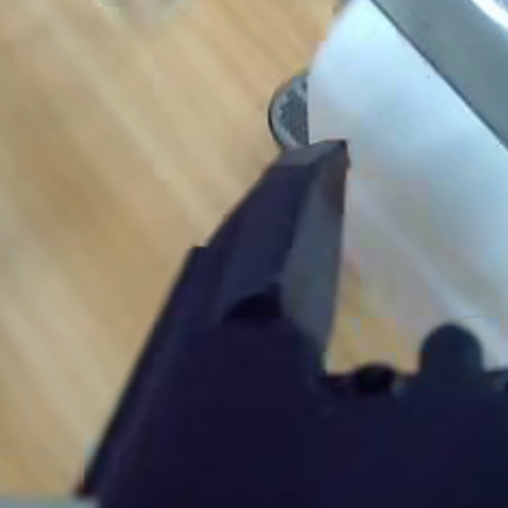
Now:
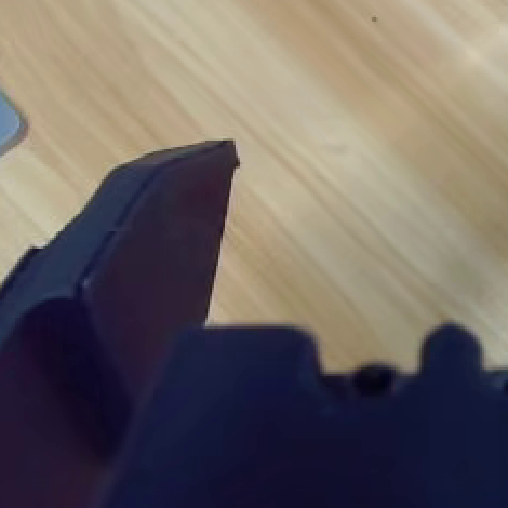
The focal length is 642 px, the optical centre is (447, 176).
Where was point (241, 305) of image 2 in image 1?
out of view
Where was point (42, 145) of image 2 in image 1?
out of view
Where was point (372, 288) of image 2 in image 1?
out of view
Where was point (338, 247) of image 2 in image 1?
out of view
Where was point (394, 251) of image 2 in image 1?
out of view
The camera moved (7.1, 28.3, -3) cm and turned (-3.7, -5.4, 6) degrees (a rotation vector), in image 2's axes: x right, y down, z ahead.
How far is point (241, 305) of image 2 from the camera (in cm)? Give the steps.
In image 1: out of view, so can't triangulate
Depth by eye ≈ 34.8 cm
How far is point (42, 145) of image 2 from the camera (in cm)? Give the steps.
In image 1: out of view, so can't triangulate
Depth by eye ≈ 36.7 cm
